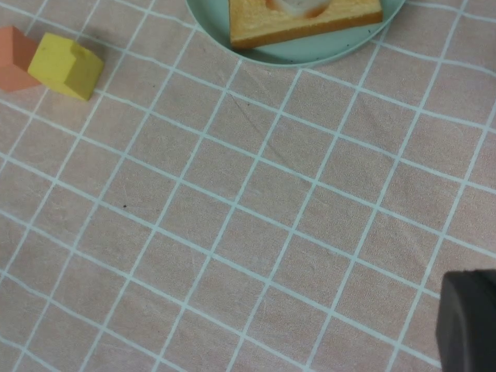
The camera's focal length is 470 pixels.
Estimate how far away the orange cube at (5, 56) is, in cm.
38.9
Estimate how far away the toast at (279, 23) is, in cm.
35.9
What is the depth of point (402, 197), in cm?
33.3
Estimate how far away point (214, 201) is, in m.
0.35
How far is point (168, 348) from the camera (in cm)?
33.2
